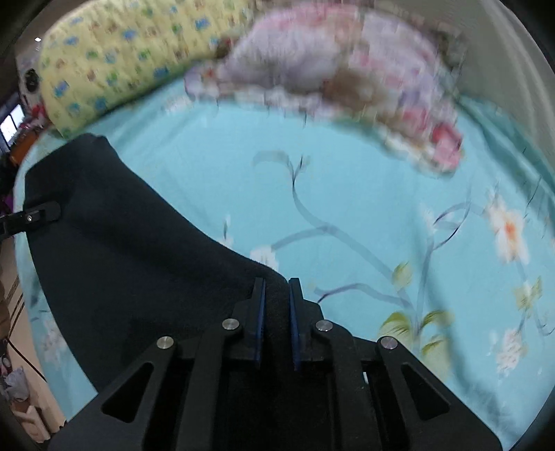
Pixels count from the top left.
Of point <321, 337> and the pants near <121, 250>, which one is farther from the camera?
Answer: Probably the pants near <121, 250>.
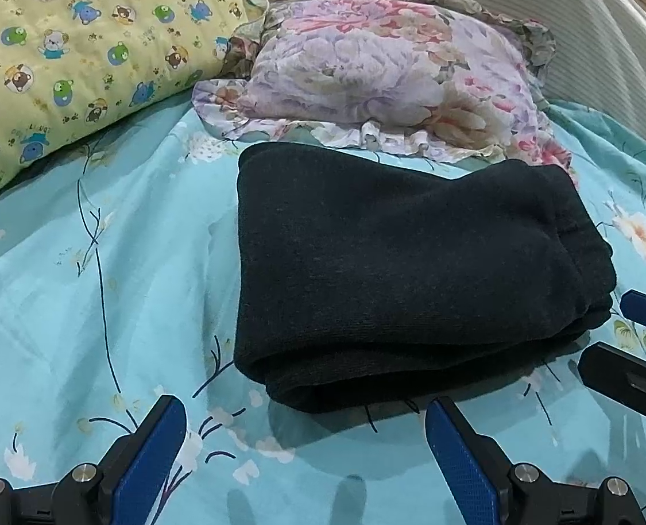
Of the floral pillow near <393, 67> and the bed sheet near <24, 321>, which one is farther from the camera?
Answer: Probably the floral pillow.
